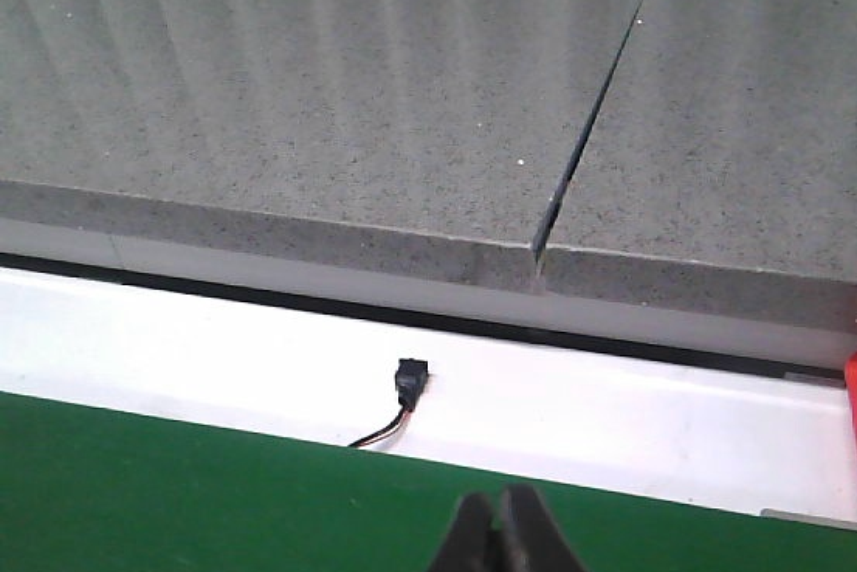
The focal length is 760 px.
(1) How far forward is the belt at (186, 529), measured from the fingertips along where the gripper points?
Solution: About 22.0 centimetres
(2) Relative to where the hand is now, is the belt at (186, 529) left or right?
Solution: Left
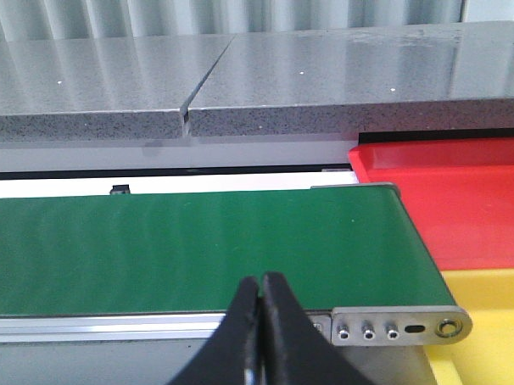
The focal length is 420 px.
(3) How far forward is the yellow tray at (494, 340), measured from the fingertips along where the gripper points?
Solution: About 15.4 centimetres
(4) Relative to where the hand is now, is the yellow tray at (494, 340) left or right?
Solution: Right
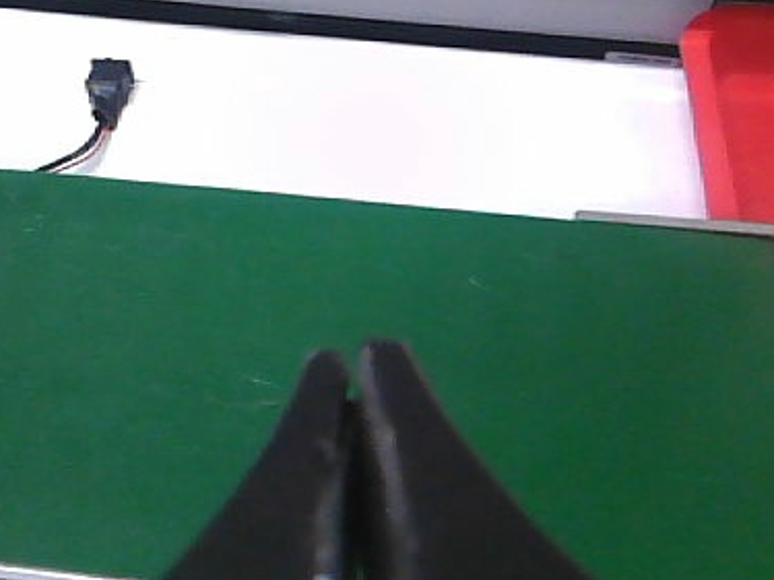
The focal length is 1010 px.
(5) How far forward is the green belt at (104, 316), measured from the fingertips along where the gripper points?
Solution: About 20.8 centimetres
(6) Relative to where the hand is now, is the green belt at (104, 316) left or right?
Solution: Left
